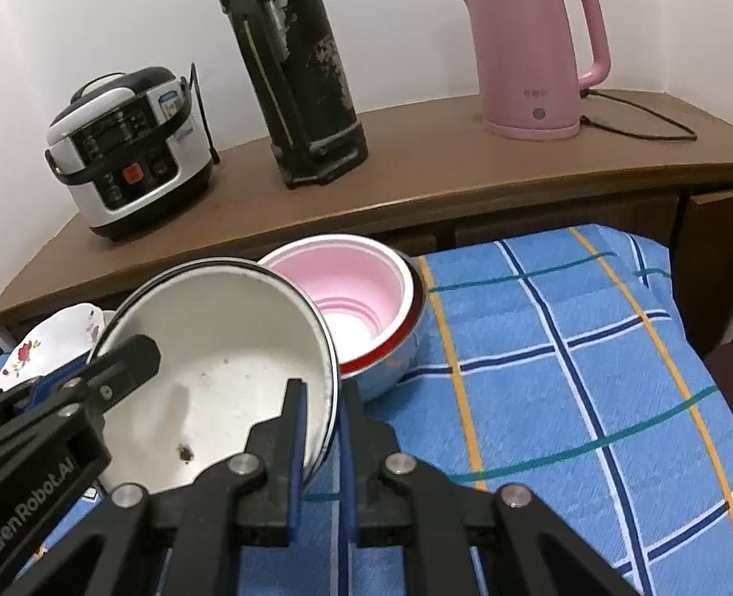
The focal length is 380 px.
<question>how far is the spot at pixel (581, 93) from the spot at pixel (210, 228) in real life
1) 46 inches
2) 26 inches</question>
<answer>2</answer>
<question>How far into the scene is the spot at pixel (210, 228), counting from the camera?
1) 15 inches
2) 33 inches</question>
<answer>1</answer>
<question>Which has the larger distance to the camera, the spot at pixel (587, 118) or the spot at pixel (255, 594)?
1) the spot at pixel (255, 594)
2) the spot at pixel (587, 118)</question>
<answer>2</answer>
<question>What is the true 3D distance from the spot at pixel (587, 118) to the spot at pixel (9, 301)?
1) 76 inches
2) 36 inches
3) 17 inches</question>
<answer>2</answer>
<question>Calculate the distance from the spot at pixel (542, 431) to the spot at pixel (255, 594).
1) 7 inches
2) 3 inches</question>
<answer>1</answer>
